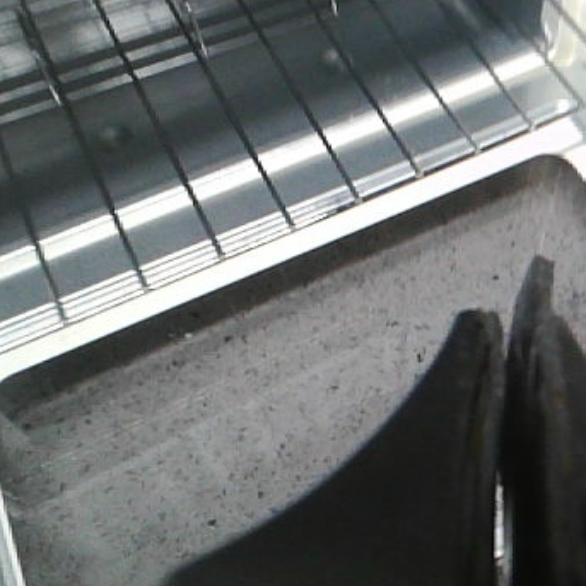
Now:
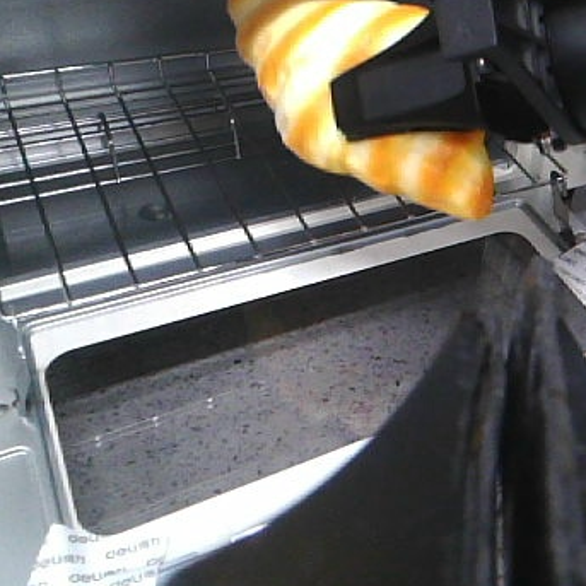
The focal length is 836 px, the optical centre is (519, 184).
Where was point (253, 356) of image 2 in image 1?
[246, 329]
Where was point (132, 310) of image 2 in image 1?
[82, 311]
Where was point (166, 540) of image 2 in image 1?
out of view
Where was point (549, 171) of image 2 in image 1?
out of view
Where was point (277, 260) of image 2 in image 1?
[258, 222]
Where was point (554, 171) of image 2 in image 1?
out of view
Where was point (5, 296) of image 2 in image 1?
out of view
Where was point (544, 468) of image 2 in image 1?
on the gripper
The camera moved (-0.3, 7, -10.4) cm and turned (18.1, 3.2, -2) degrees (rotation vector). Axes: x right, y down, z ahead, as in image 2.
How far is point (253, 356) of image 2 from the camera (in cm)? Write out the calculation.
Match in image 1: (246, 329)
Lens distortion: small
Corrected for the turn = (246, 329) rotated by (-18.1, -3.2, 2) degrees = (147, 622)
Parallax in y = 622 - 356 = 266 px
Pixels from centre = 622 - 184 = 438 px
Depth = (focal length · move down - pixels from centre · move ahead) / parallax = (836 · 7 - 438 · (-10.4)) / 266 = (5852 - (-4555.2)) / 266 = 10407.2 / 266 = 39.1 cm
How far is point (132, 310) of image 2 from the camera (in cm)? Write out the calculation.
Match in image 1: (82, 311)
Lens distortion: small
Corrected for the turn = (82, 311) rotated by (-18.1, -3.2, 2) degrees = (-40, 596)
Parallax in y = 596 - 310 = 286 px
Pixels from centre = 596 - 184 = 412 px
Depth = (focal length · move down - pixels from centre · move ahead) / parallax = (836 · 7 - 412 · (-10.4)) / 286 = (5852 - (-4284.8)) / 286 = 10136.8 / 286 = 35.4 cm
